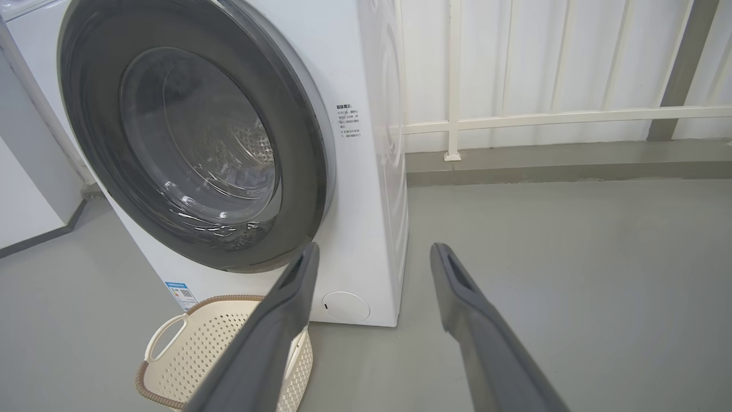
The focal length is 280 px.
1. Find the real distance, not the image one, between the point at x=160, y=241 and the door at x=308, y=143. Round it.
40 cm
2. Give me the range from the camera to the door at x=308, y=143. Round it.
36 cm
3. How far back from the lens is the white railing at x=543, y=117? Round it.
103 cm
